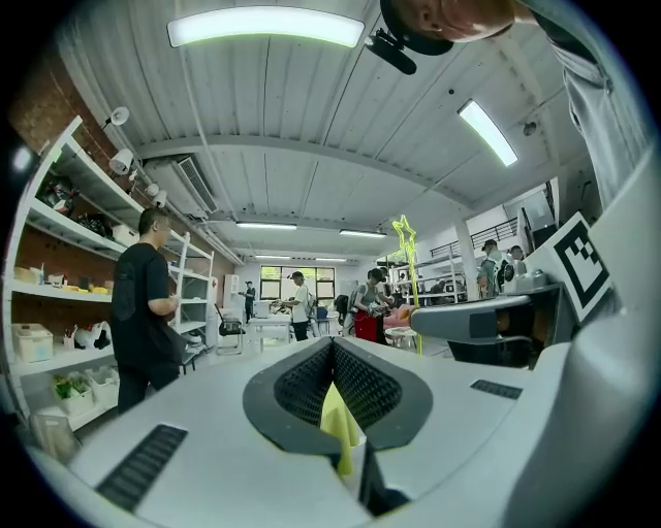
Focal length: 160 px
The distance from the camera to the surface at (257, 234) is 446.5 centimeters.
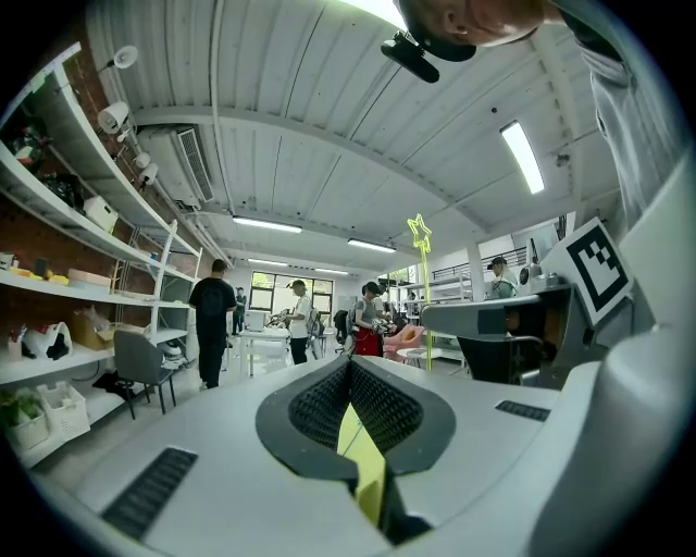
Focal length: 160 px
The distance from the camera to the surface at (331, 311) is 538.7 centimeters.
